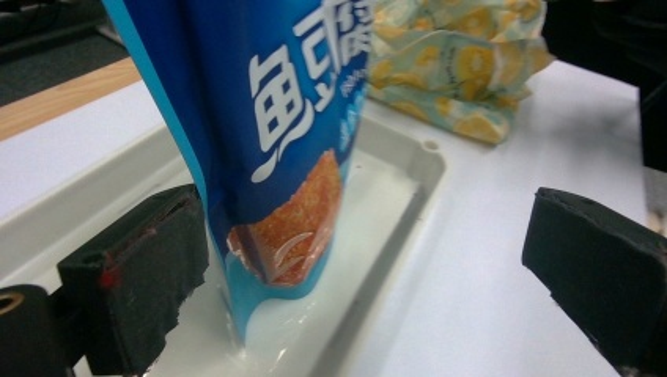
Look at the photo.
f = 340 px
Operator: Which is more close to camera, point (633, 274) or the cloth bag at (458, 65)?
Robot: Pretty sure it's point (633, 274).
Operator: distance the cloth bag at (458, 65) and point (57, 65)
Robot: approx 171.8 cm
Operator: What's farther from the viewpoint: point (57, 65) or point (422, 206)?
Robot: Point (57, 65) is further away.
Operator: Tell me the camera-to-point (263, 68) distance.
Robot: Around 11.1 cm.
